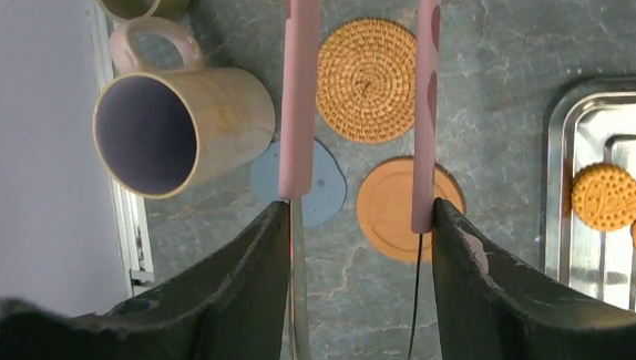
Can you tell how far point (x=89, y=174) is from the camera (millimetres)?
Roughly 524 mm.
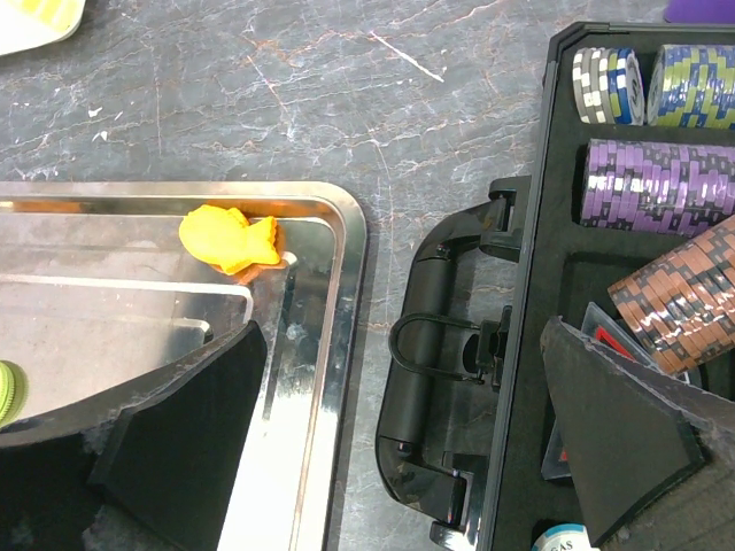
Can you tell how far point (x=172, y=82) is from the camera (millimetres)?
Roughly 366 mm.
